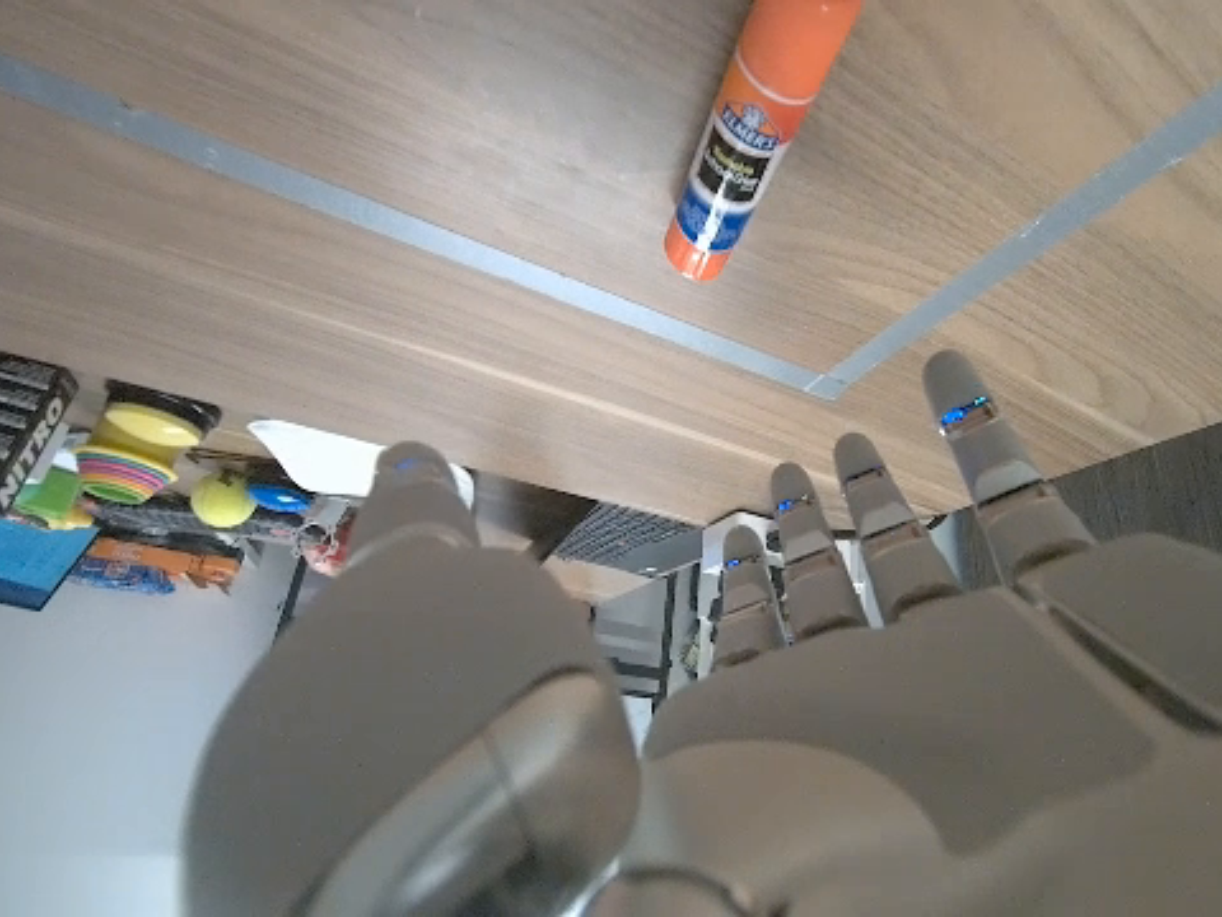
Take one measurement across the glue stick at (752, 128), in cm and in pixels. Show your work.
Real size ≈ 2.6 cm
Endpoints: (713, 109), (788, 147)
Size in the image = √((788 - 713)² + (147 - 109)²) = 84 px
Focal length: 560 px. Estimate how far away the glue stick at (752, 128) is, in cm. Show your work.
Distance from the camera = focal length × real size / size in the image = 560 × 2.6 / 84 = 17.3 cm
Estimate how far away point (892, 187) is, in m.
0.221
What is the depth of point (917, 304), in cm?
27.8
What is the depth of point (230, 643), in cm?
161.1
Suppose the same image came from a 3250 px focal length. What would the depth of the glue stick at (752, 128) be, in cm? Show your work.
Distance from the camera = focal length × real size / size in the image = 3250 × 2.6 / 84 = 100.6 cm
